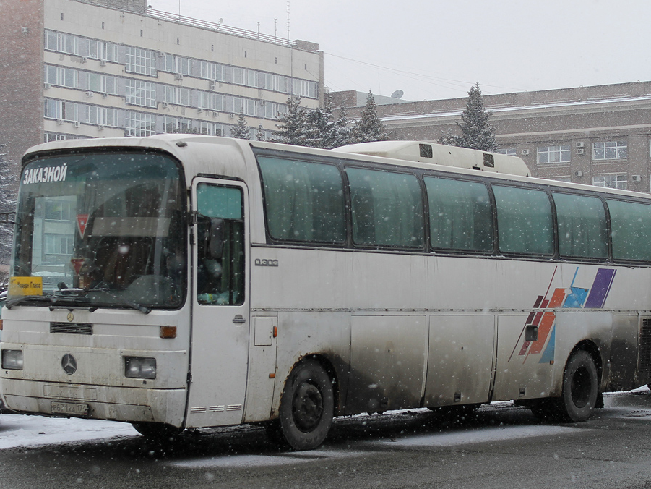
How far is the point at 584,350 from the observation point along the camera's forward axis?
15.1 m

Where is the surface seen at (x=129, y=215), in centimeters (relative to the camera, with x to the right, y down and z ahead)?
(-191, -29, 966)

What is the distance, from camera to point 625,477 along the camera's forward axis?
926cm

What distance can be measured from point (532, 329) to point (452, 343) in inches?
71.4

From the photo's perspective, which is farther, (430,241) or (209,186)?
(430,241)

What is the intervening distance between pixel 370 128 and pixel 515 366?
4637 cm

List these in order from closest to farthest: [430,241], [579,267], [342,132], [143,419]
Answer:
1. [143,419]
2. [430,241]
3. [579,267]
4. [342,132]

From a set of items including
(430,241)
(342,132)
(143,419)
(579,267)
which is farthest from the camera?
(342,132)

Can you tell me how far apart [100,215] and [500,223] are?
5.92 m

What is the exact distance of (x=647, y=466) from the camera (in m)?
9.90

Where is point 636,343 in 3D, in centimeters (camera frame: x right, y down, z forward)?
(488, 156, 1583)

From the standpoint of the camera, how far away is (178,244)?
31.2 feet

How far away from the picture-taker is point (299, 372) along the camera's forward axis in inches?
420

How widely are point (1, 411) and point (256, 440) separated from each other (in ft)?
11.0

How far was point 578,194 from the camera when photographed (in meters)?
15.1

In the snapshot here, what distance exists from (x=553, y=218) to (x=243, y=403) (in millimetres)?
6369

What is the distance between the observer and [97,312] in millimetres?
9515

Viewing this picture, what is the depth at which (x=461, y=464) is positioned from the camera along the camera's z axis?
9952 mm

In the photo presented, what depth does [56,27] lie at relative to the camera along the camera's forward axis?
7911cm

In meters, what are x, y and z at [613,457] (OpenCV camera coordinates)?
(3.02, 2.24, 10.61)

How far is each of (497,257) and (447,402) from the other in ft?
6.90

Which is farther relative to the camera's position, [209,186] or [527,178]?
[527,178]

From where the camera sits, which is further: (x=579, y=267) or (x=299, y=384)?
(x=579, y=267)
